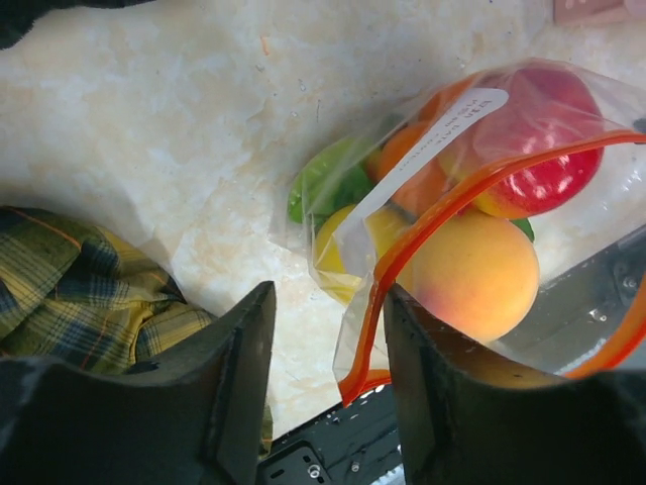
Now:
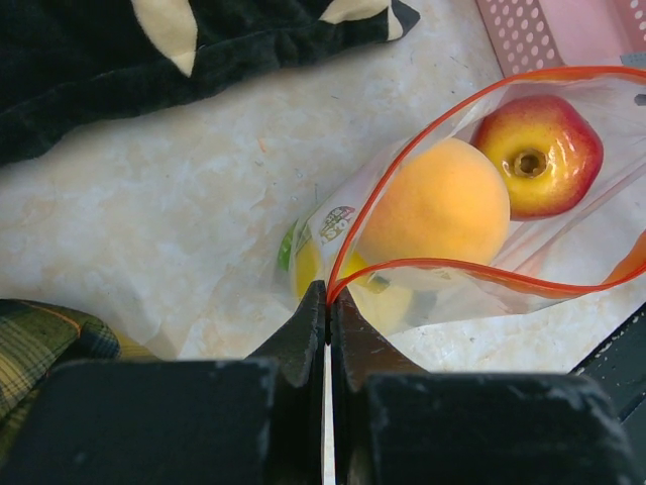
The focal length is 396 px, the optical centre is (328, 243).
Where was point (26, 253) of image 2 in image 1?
[8, 145]
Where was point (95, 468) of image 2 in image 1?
on the gripper
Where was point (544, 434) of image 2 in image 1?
on the gripper
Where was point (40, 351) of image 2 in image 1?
[47, 269]
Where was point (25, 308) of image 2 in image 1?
[24, 221]
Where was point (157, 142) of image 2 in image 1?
[145, 28]
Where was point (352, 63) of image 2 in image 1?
out of view
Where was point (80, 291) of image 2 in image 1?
[71, 191]
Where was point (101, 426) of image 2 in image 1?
on the gripper
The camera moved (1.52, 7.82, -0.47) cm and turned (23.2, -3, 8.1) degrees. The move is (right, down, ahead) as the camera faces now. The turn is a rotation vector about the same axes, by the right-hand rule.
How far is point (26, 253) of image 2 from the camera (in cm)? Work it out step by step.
Match in image 1: (8, 145)
Lens distortion: small
Without the rotation = (8, 145) rotated by (-23.2, 3, -8.1) degrees = (40, 351)
Disparity in y = 351 - 253 = 98 px
Pixels from centre = 351 - 243 = 108 px
Depth = (focal length × move down - pixels from centre × move ahead) / disparity = (396 × 7.82 - 108 × (-0.47)) / 98 = (3096.72 - (-50.76)) / 98 = 3147.48 / 98 = 32.1 cm
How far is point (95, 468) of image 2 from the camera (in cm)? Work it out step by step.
Match in image 1: it moves with the camera, so can't triangulate
Estimated depth ≈ 2.9 cm
